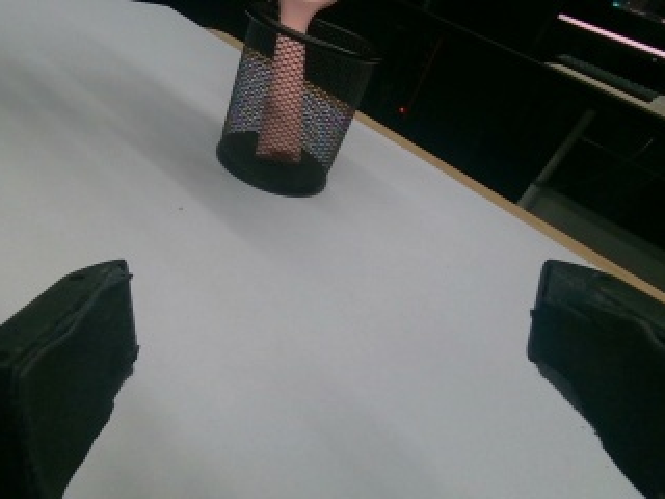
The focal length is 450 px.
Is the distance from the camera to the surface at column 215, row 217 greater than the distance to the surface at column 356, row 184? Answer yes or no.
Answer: No
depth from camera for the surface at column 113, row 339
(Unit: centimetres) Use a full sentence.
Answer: From where the picture was taken, the surface at column 113, row 339 is about 7.6 centimetres away.
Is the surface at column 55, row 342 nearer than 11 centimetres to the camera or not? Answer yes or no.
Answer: Yes
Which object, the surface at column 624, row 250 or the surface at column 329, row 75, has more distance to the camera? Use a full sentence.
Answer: In terms of distance to the camera, between the surface at column 624, row 250 and the surface at column 329, row 75 the larger belongs to the surface at column 624, row 250.
